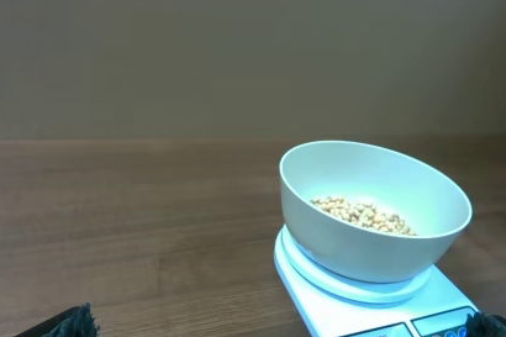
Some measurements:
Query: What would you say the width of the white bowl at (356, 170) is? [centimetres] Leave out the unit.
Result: 13.3
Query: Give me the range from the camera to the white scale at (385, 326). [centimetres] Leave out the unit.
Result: 31.1
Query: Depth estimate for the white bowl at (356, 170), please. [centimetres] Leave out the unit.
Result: 42.5
